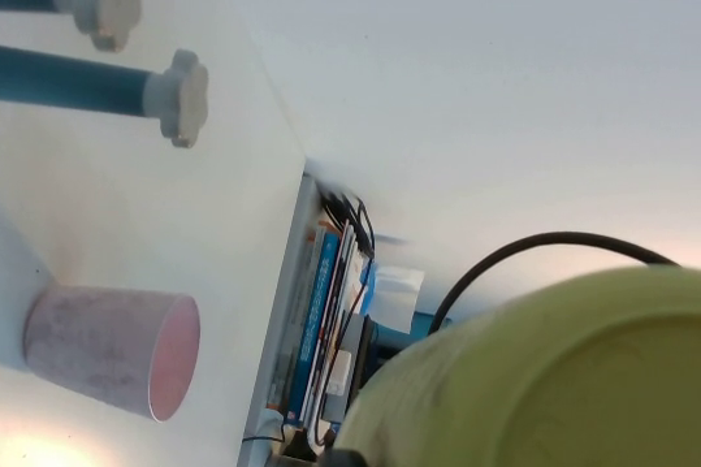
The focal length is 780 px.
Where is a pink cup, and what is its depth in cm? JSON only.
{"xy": [117, 350], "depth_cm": 43.7}
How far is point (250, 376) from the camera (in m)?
1.00
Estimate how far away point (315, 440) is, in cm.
114.3
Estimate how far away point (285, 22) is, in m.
0.70
